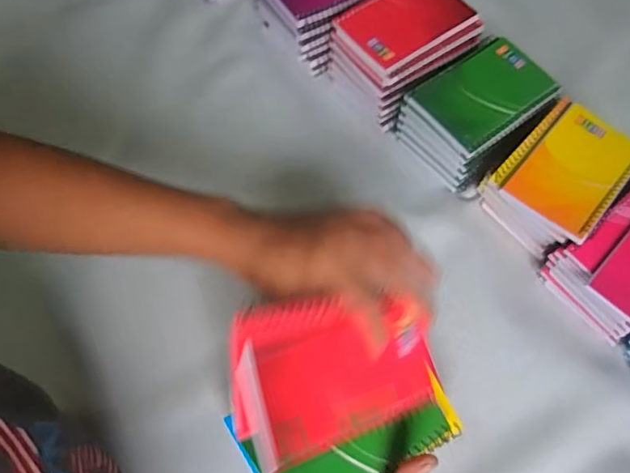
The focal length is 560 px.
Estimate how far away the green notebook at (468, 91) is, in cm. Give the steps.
Edges: (400, 136), (524, 52)
Physical size ≈ 14.2 cm
Size in the image = sqrt((524 - 400)^2 + (136 - 52)^2) = 150 px
Depth = focal length * physical size / size in the image = 560 * 14.2 / 150 = 53.0 cm
